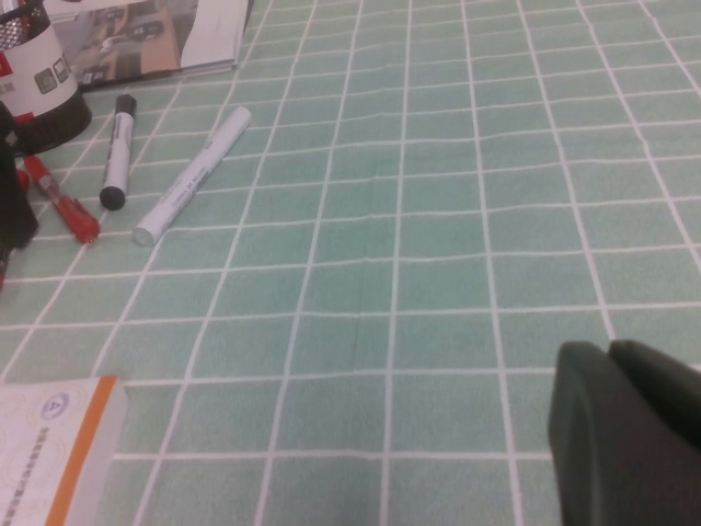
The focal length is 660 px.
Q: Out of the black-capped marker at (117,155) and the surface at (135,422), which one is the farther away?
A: the black-capped marker at (117,155)
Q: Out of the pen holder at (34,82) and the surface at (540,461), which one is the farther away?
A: the pen holder at (34,82)
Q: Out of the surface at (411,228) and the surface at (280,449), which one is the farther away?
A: the surface at (411,228)
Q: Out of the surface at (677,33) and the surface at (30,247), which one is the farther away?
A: the surface at (677,33)
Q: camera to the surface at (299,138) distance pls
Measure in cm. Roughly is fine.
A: 46 cm
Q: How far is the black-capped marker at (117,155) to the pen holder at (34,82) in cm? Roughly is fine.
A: 9 cm
